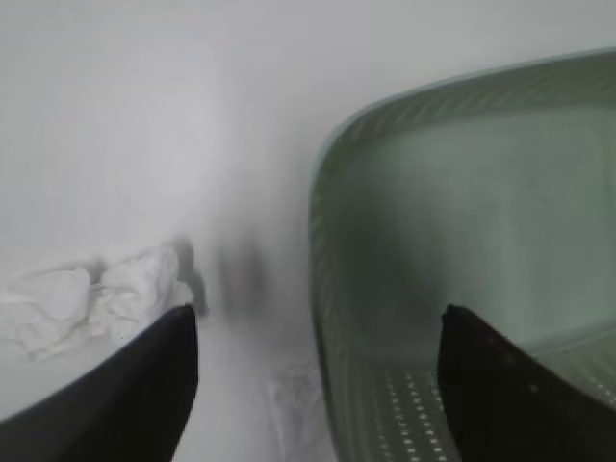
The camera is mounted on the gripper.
I need to know which of pixel (141, 124) and pixel (485, 361) is farther from the camera.
Answer:
pixel (141, 124)
From this vantage point, how far off is pixel (565, 60) (mm)? No need to be exact.
Answer:
230 millimeters
How much more depth does pixel (576, 247) have than pixel (71, 36) (mm)? No need to be exact.
Answer:
36 millimeters
What's the range from the camera to pixel (407, 360) (mm)? No need to be exact.
Answer:
243 millimeters
Tell me the distance from the camera to pixel (494, 287). [mm] No need to be exact.
Answer:
245 millimeters
